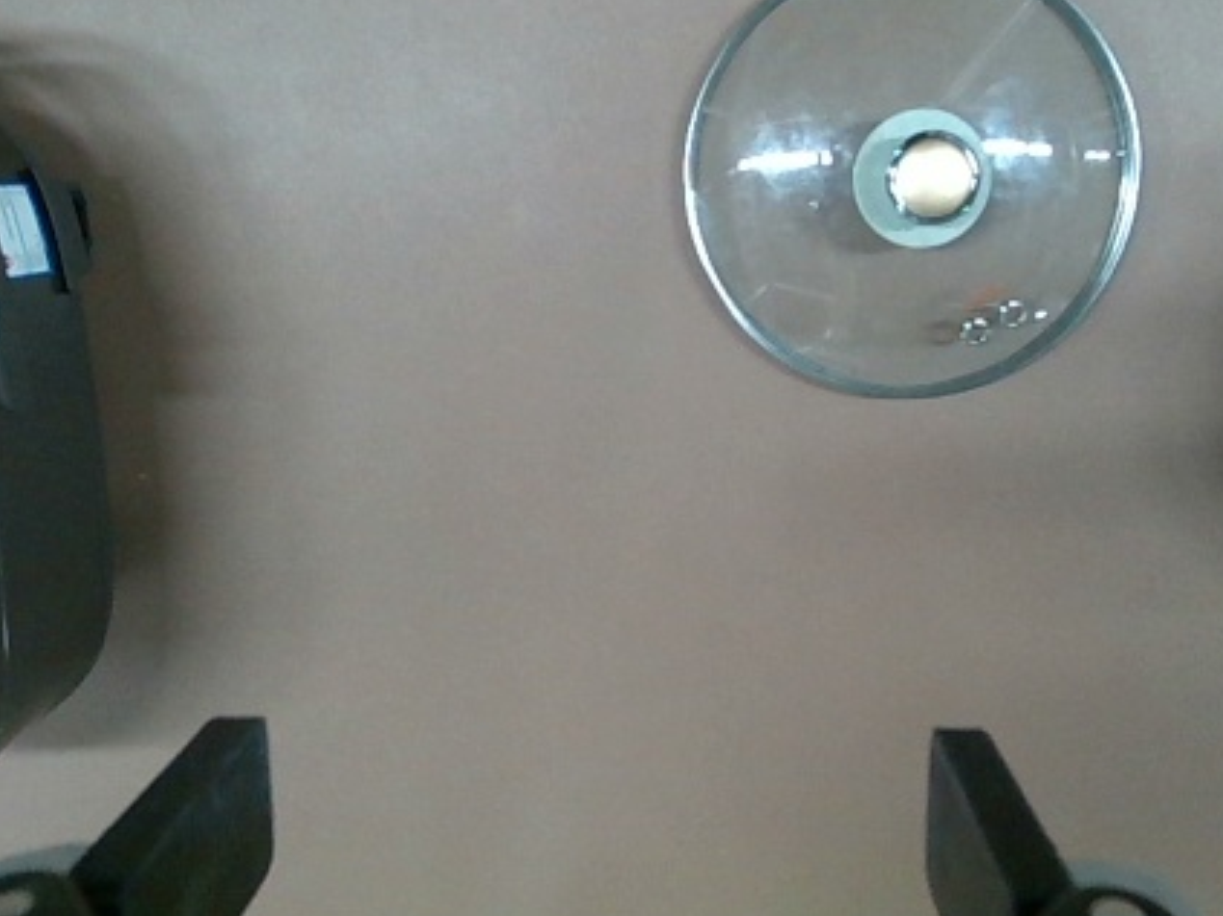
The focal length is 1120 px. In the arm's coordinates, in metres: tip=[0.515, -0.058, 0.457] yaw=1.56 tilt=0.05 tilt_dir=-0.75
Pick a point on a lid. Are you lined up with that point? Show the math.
Lid: at (909, 171)
Where the gripper would land: (681, 373)
Offset right in the image ≈ 0.114 m
Offset up in the image ≈ 0.105 m
Image right, in the arm's axes = (cos(yaw), sin(yaw)) = (cos(1.56), sin(1.56)) = (0.011, 1.000)
Image up, in the arm's axes = (-sin(yaw), cos(yaw)) = (-1.000, 0.011)
Move = offset right · image right + offset up · image up = 0.114 · (0.011, 1.000) + 0.105 · (-1.000, 0.011) = (-0.104, 0.115) m
New position = tip + move = (0.515, -0.058) + (-0.104, 0.115) = (0.411, 0.057) m
Length of the move = √((-0.104)² + 0.115²) = 0.155 m
Lined up (within 0.02 m)? 0.155 ≥ 0.02, so no
